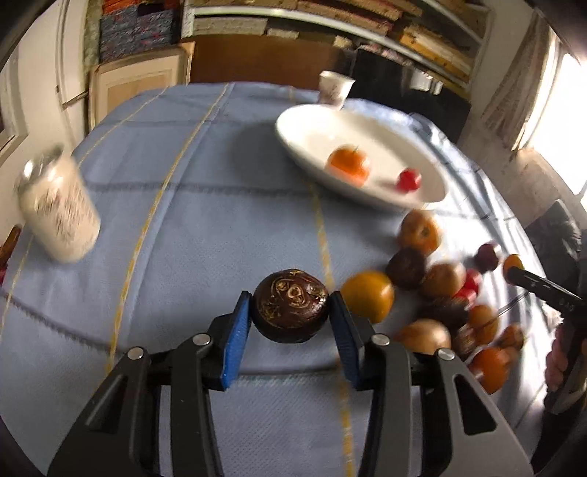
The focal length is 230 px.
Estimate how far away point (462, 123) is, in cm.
111.0
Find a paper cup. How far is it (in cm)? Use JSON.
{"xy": [335, 86], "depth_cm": 37.8}
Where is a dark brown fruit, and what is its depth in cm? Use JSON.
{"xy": [290, 312], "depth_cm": 10.3}
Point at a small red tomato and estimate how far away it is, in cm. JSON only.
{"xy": [410, 179], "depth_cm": 24.8}
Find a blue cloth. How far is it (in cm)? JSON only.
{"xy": [235, 216], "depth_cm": 19.4}
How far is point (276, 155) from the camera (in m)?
0.27
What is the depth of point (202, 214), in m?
0.19
